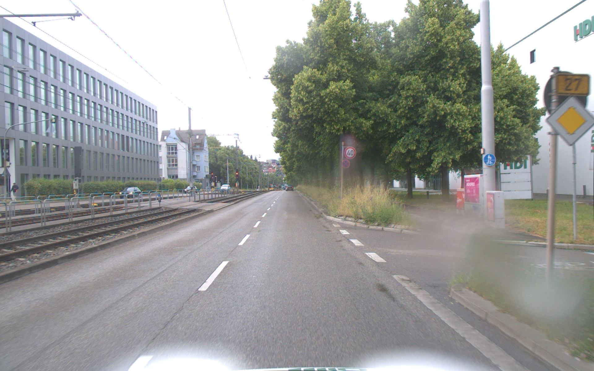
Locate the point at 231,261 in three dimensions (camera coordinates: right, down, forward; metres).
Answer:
(-1.45, 1.55, 10.28)

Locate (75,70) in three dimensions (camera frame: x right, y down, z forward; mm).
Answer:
(-30691, -14389, 67573)

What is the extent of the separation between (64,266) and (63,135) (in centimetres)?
6012

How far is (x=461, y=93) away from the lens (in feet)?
94.2

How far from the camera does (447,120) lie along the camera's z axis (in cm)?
2816

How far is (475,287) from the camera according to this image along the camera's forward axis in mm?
6996

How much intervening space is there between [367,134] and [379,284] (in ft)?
88.3

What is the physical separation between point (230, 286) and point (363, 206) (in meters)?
12.2

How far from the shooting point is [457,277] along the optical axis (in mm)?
7493

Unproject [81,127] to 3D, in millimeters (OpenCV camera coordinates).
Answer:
(-30899, -7360, 70046)

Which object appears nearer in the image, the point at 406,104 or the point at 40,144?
the point at 406,104

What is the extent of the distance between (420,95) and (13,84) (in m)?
44.4

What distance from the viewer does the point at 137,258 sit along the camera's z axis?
36.0 feet

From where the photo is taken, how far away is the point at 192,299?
6.80m

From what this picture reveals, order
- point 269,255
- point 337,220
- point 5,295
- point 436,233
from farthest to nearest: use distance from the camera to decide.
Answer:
point 337,220, point 436,233, point 269,255, point 5,295

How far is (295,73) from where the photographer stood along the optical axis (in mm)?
29868

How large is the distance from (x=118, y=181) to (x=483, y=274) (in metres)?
70.1

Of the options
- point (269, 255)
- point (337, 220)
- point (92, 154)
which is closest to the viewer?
point (269, 255)

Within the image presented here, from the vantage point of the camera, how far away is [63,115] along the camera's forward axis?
2500 inches

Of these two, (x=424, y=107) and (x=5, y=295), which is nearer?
(x=5, y=295)

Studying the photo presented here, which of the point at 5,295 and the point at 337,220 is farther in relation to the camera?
the point at 337,220

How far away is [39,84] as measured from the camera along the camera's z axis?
5776 cm

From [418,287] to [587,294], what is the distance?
8.78ft
